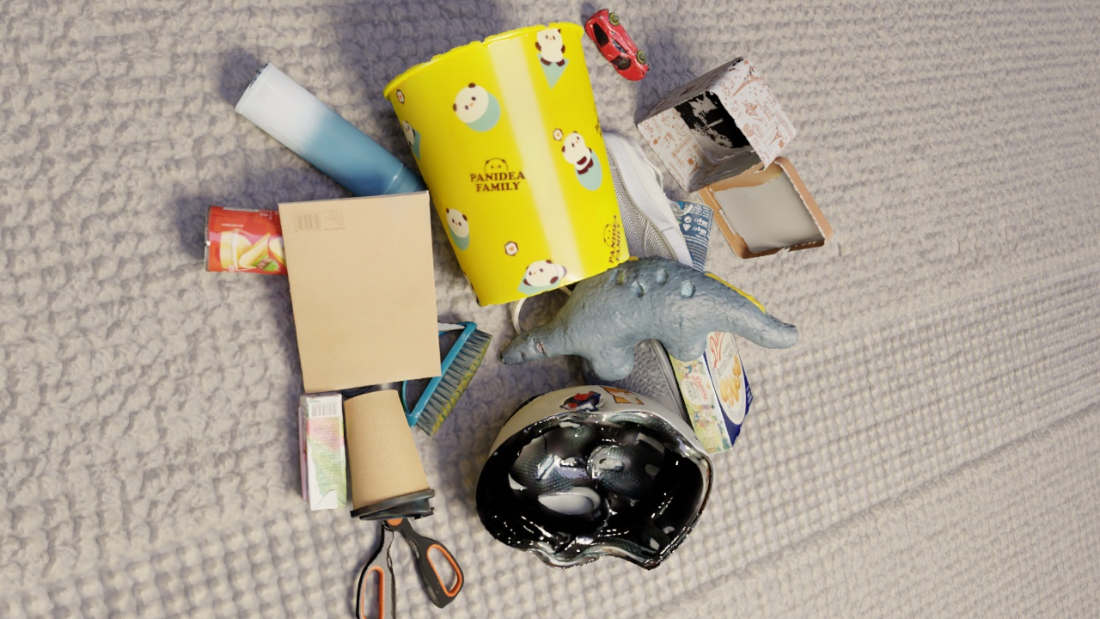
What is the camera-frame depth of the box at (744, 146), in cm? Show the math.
Edges: (686, 83), (798, 250)
Actual span parallel to the image plane: about 27.1 cm
Apparent span = sqrt((798 - 686)^2 + (250 - 83)^2) = 201 px
Focal length: about 790 px
Depth = focal length * actual span / apparent span = 790 * 27.1 / 201 = 106.5 cm
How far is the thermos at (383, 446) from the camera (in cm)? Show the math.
Edges: (388, 389), (388, 519)
Actual span parallel to the image plane: about 14.3 cm
Apparent span = 519 - 389 = 130 px
Depth = focal length * actual span / apparent span = 790 * 14.3 / 130 = 86.9 cm
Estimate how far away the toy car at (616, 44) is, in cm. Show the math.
Edges: (594, 13), (642, 79)
Actual span parallel to the image plane: about 10.9 cm
Apparent span = sqrt((642 - 594)^2 + (79 - 13)^2) = 82 px
Depth = focal length * actual span / apparent span = 790 * 10.9 / 82 = 105.0 cm
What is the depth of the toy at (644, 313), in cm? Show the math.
Edges: (501, 360), (763, 311)
Actual span parallel to the image plane: about 31.3 cm
Apparent span = sqrt((763 - 501)^2 + (360 - 311)^2) = 267 px
Depth = focal length * actual span / apparent span = 790 * 31.3 / 267 = 92.6 cm
